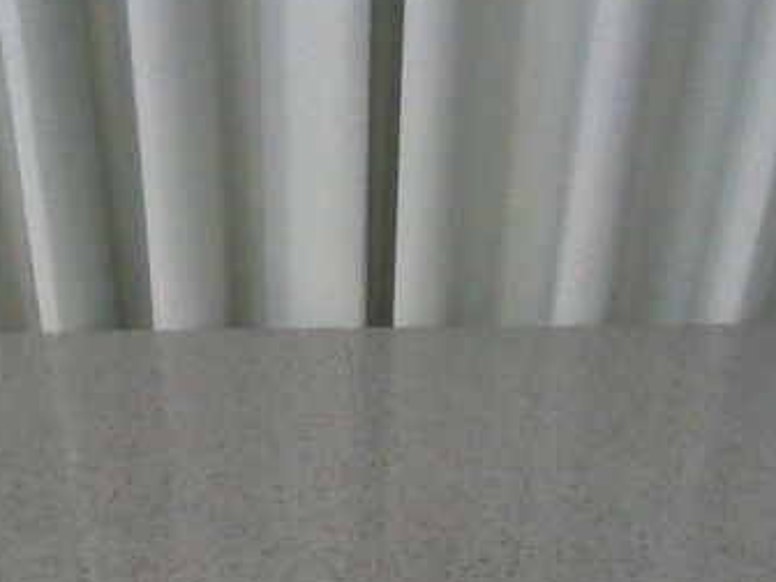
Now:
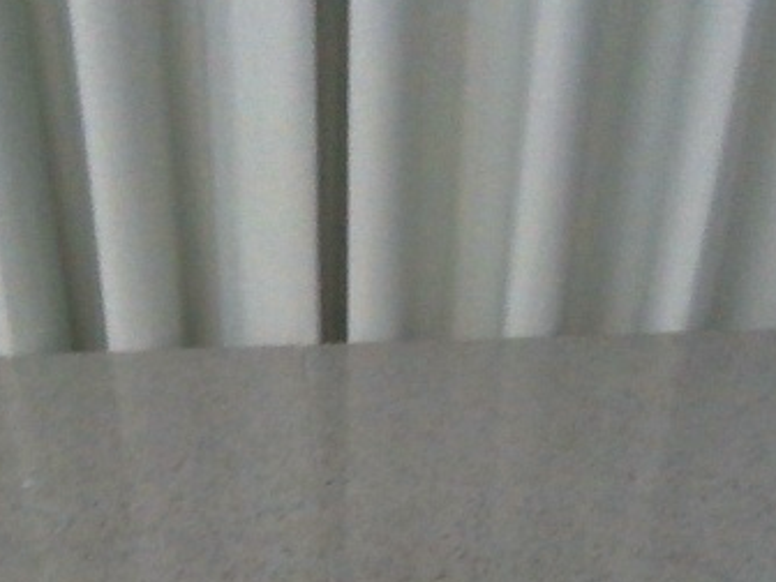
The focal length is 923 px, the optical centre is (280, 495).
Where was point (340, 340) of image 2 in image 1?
[386, 325]
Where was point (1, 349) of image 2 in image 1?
[48, 326]
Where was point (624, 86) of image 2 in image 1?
[684, 72]
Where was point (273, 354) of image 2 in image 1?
[318, 336]
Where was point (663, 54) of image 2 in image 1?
[725, 39]
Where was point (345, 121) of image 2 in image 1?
[397, 104]
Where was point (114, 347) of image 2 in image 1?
[160, 326]
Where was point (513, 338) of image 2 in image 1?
[561, 326]
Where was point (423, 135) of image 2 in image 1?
[476, 119]
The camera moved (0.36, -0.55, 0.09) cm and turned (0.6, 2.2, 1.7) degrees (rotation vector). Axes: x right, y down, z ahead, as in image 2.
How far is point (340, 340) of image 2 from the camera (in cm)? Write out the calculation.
Match in image 1: (386, 325)
Lens distortion: small
With the camera's turn undone = (386, 325) rotated by (-0.6, -2.2, -1.7) degrees = (345, 333)
Shift in y = 333 − 340 = -7 px, too small to triangulate
Estimated depth ≈ 68.0 cm
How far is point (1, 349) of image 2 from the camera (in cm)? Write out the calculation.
Match in image 1: (48, 326)
Lens distortion: small
With the camera's turn undone = (48, 326) rotated by (-0.6, -2.2, -1.7) degrees = (6, 342)
Shift in y = 342 − 349 = -7 px, too small to triangulate
Estimated depth ≈ 68.3 cm
